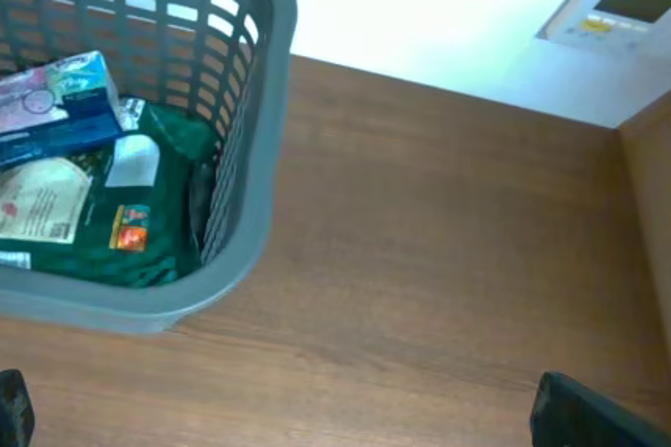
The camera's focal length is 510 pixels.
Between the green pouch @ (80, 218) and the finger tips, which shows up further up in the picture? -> the green pouch @ (80, 218)
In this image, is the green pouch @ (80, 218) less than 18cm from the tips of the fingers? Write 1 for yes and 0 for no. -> 0
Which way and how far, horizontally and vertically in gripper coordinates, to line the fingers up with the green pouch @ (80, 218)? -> left 17.7cm, down 11.5cm
